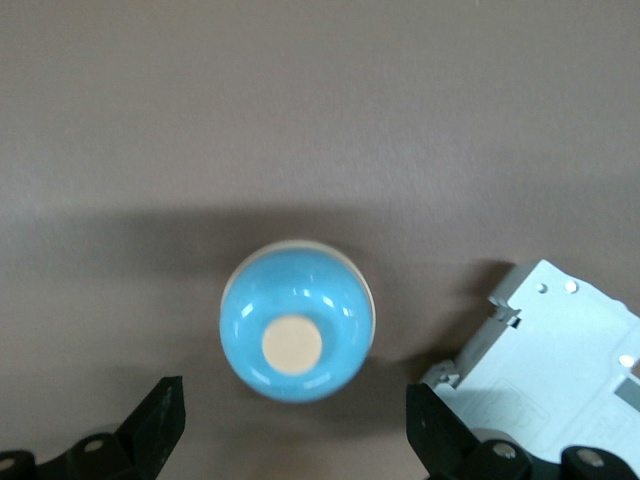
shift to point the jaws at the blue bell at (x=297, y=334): 0.2 centimetres to the right / 3.3 centimetres up.
